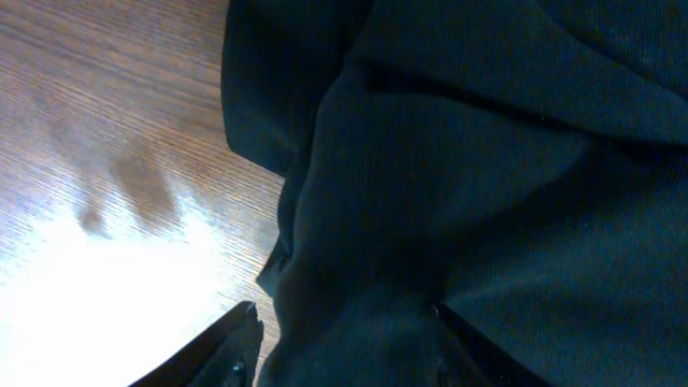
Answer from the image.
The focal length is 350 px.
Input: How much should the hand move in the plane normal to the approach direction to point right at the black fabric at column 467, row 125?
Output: 47 millimeters to the right, then 40 millimeters up
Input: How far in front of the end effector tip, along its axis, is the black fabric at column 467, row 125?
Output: ~58 millimeters
